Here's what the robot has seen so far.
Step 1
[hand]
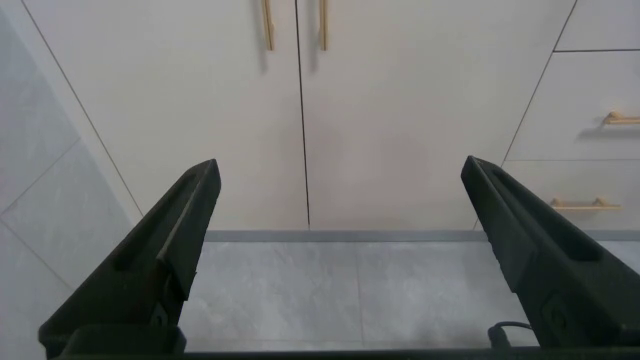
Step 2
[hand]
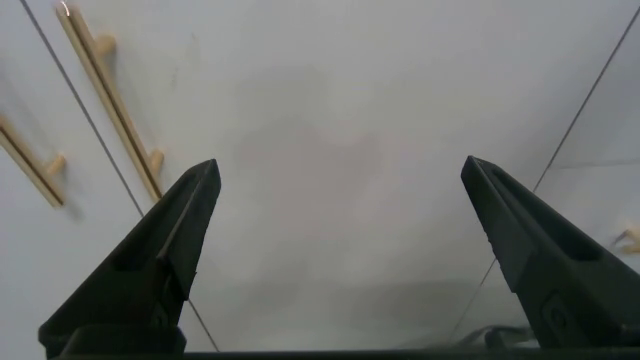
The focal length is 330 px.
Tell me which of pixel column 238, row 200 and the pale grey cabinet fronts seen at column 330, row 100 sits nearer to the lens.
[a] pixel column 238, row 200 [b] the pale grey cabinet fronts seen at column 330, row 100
[b]
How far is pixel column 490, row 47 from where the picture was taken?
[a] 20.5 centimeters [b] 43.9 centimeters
[a]
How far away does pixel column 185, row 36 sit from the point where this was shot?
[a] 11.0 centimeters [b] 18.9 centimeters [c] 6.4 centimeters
[b]
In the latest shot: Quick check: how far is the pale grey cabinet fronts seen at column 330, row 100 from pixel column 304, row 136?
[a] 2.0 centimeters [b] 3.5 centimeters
[b]
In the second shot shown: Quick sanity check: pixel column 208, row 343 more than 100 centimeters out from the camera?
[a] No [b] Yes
[a]
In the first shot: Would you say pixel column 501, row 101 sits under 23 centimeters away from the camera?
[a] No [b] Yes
[a]
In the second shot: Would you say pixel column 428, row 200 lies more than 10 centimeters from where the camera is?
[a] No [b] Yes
[b]
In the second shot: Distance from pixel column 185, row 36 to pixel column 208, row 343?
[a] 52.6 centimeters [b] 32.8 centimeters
[a]
